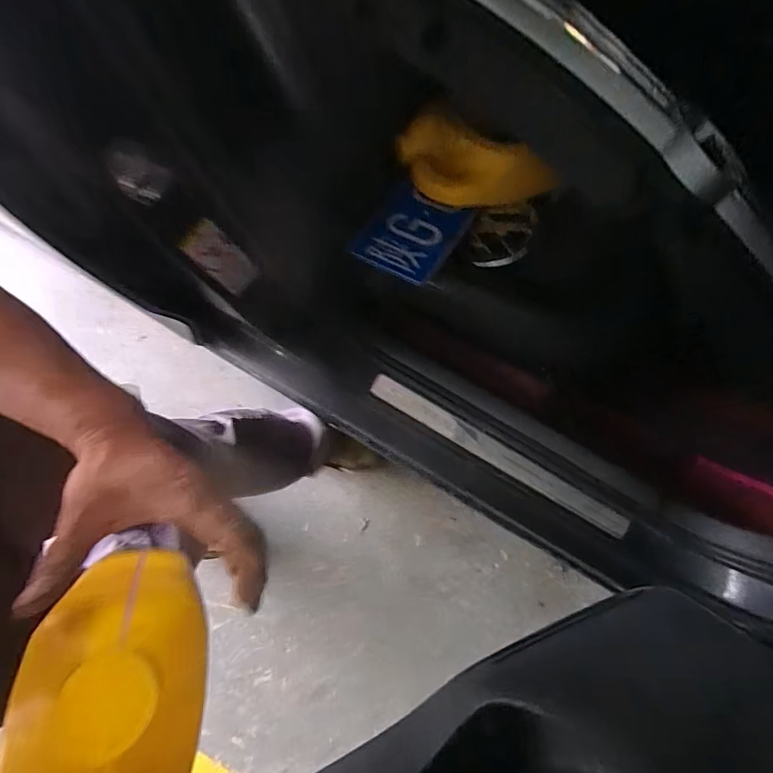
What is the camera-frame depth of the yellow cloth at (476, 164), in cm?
61.7
